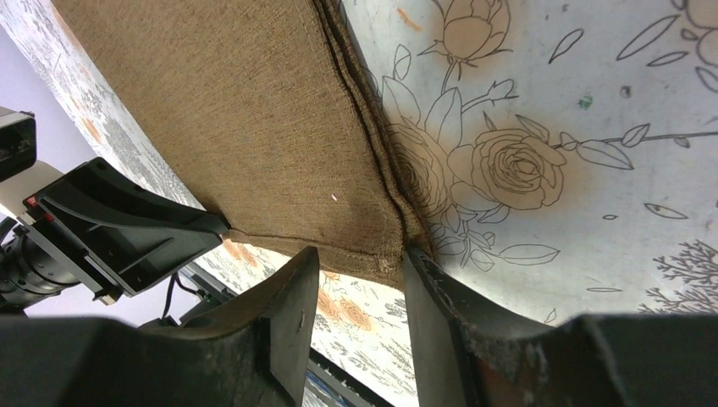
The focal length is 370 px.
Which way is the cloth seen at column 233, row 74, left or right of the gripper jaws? left
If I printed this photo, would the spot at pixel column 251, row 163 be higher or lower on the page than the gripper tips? higher
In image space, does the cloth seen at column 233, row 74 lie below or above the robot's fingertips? above
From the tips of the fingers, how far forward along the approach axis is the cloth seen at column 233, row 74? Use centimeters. 7.0
